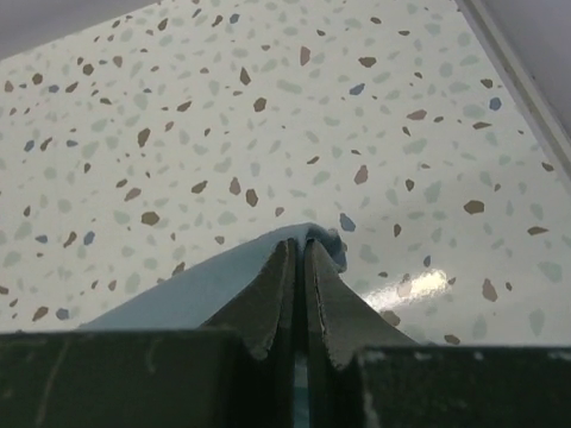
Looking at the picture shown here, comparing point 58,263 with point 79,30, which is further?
point 79,30

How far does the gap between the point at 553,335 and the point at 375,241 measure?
172 millimetres

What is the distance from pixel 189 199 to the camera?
0.504 m

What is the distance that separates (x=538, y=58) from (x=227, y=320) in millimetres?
536

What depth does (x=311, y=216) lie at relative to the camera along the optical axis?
47.0 centimetres

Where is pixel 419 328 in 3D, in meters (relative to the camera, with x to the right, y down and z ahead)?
(0.119, 0.102, 0.415)

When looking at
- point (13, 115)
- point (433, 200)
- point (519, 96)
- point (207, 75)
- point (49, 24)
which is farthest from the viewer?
point (49, 24)

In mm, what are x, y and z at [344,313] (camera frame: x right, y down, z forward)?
(11, 18, 88)

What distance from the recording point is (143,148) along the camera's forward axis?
1.762 ft

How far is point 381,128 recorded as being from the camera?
0.487m

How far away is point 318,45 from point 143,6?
0.825ft

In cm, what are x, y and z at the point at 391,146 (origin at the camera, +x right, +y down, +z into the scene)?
(11.0, -7.0, 47.9)

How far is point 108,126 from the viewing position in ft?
1.827

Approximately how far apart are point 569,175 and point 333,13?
31.9 cm

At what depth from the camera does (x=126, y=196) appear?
519mm

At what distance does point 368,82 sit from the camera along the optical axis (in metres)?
0.509

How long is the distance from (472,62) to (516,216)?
180 mm

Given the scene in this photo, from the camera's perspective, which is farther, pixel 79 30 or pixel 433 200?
pixel 79 30

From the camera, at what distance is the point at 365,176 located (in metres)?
0.473

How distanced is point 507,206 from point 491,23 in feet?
0.779

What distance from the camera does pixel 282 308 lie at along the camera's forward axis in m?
0.092

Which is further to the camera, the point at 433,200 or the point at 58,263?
the point at 58,263

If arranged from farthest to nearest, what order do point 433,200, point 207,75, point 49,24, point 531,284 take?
point 49,24 > point 207,75 > point 433,200 > point 531,284
